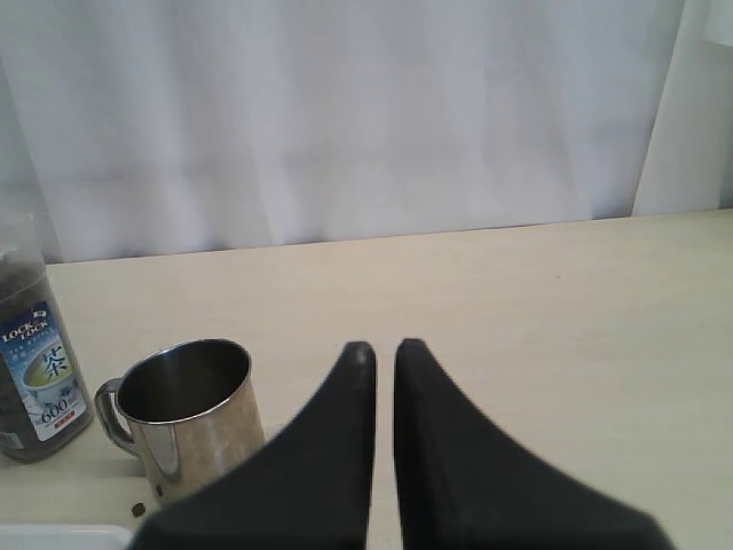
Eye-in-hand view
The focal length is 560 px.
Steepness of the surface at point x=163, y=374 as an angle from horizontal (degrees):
81°
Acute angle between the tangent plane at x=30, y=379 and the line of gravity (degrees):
2°
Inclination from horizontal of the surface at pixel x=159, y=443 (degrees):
85°
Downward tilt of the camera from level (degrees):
28°
